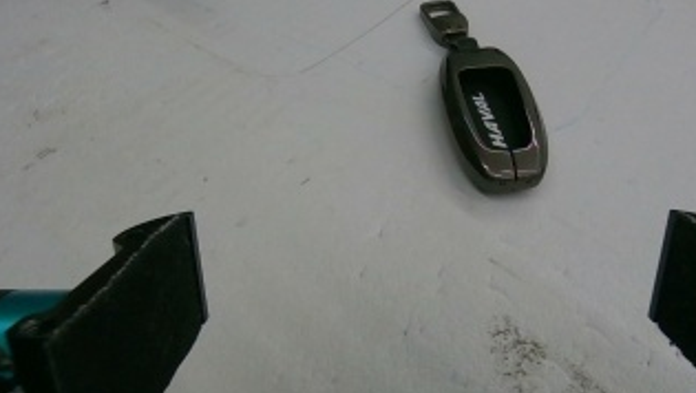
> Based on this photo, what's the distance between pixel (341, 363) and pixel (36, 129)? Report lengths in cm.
approx. 19.7 cm
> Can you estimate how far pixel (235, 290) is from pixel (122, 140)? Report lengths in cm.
approx. 10.8 cm
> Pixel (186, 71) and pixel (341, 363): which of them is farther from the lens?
pixel (186, 71)
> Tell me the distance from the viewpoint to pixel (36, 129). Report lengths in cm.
approx. 24.5 cm
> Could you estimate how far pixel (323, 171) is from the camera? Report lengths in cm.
approx. 21.0 cm
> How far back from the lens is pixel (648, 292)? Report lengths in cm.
approx. 15.9 cm
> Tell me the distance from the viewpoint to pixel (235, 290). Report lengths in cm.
approx. 17.4 cm
